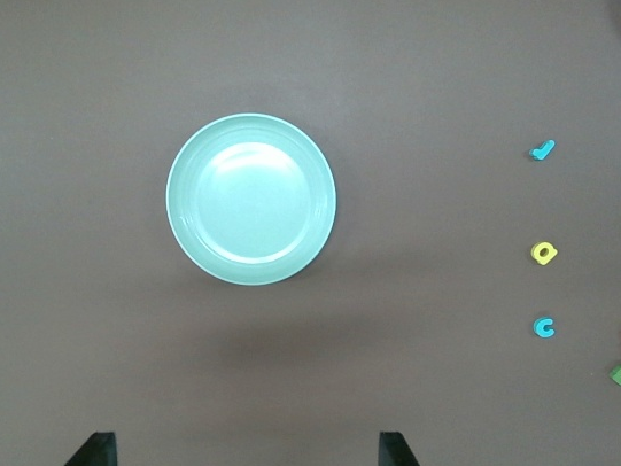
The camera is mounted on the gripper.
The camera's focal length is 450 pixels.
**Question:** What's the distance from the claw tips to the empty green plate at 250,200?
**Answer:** The gap is 40.0 centimetres.

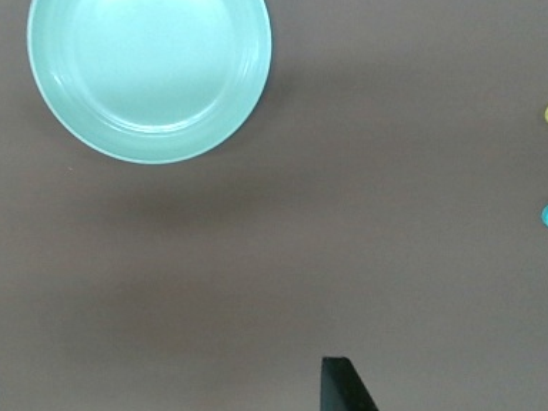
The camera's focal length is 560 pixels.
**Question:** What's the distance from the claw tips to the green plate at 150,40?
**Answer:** The gap is 34.2 centimetres.

